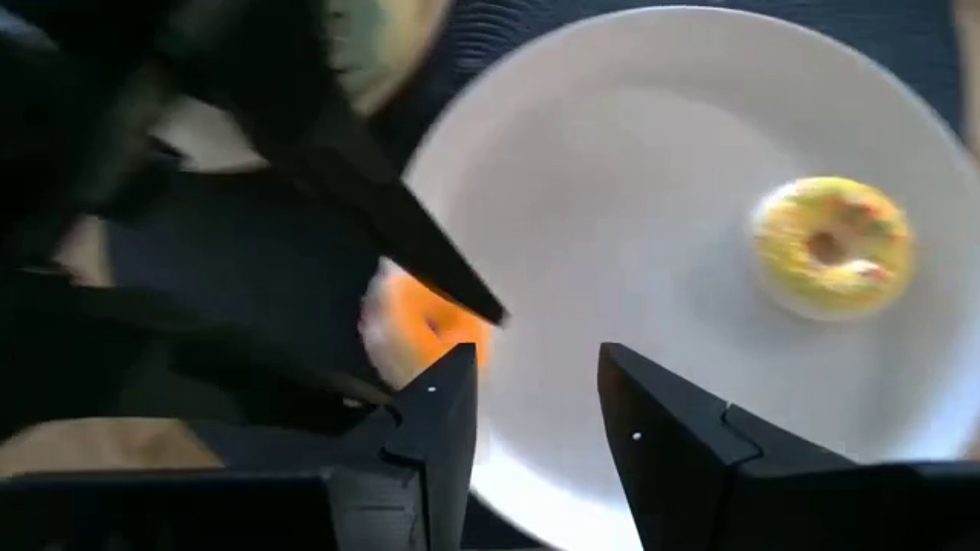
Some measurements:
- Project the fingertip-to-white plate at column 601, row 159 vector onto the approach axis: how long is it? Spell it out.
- eleven centimetres
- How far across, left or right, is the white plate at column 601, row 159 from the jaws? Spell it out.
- right: three centimetres
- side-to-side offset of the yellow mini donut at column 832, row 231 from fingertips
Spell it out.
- right: ten centimetres
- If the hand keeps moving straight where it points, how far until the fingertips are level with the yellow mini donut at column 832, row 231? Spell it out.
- six centimetres
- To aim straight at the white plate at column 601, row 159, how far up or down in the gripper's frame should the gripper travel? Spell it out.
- up: three centimetres
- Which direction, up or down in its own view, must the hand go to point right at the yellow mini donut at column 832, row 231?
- up
